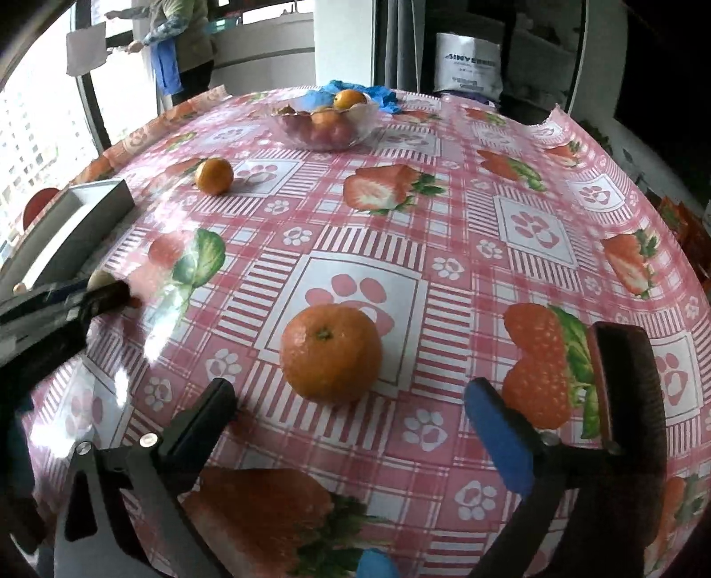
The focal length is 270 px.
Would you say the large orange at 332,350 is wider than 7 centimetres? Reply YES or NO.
NO.
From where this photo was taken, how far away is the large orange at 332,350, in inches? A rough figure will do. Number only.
4
